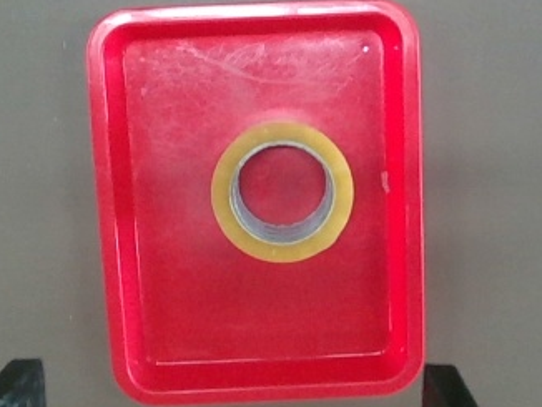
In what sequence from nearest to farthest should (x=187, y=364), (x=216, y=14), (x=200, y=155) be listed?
(x=216, y=14) → (x=200, y=155) → (x=187, y=364)

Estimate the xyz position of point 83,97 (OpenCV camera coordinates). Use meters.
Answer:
(-0.159, -0.091, 0.543)

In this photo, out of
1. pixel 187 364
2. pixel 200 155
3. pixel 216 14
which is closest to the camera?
pixel 216 14

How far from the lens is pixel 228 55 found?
0.533m

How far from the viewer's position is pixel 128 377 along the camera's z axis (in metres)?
0.562

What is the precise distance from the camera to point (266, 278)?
574 mm

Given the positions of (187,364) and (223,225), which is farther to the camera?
(187,364)

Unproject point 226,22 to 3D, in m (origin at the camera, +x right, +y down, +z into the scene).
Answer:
(-0.036, -0.147, 0.511)

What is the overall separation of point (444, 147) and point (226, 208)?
0.637 feet

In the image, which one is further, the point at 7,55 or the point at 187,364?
the point at 187,364

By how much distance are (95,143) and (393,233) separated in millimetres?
261

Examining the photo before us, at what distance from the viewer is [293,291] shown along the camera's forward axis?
1.892 feet

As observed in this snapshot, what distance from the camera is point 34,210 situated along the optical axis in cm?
56.5

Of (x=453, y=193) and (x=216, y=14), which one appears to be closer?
(x=216, y=14)

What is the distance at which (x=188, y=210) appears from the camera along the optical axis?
562mm

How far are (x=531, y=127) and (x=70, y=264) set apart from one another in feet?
1.369

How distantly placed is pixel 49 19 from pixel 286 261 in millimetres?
289

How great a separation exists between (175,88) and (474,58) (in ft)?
0.833

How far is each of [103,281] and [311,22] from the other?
0.945ft

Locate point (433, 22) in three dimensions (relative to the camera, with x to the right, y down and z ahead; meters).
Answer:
(0.136, -0.152, 0.525)

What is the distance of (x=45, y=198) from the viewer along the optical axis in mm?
562

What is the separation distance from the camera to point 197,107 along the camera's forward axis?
1.780 feet

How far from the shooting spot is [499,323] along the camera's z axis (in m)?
0.580
